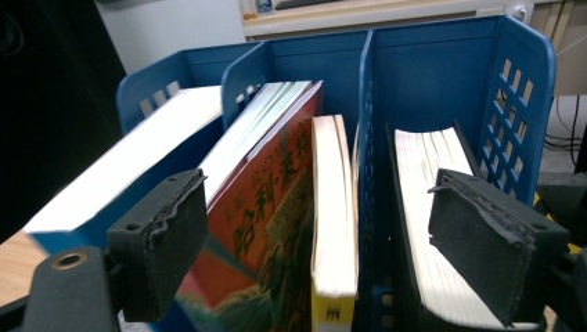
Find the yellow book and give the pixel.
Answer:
(332, 208)

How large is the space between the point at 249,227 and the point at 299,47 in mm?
150

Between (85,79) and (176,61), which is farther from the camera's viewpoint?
(85,79)

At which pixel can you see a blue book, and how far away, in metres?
(118,187), 0.145 metres

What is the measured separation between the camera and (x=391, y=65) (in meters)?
0.22

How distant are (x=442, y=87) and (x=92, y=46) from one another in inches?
58.97

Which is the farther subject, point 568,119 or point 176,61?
point 568,119

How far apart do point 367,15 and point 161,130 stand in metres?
1.19

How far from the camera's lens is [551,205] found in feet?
3.66

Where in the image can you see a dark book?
(428, 208)

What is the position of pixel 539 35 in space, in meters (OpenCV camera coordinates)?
(0.117, -0.062, 0.142)

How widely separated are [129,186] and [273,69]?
150 mm

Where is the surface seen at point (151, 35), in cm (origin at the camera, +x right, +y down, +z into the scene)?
(-68.9, -63.8, 145.9)

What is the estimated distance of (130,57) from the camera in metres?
1.55

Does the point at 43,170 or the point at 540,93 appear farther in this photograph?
the point at 43,170

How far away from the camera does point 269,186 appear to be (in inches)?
6.73

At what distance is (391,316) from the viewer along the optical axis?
0.32 metres

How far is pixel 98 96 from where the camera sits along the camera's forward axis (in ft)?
4.46

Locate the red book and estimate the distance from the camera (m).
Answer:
(267, 208), 0.174 m

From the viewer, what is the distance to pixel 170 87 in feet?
0.84

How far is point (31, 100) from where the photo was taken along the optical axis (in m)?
1.33
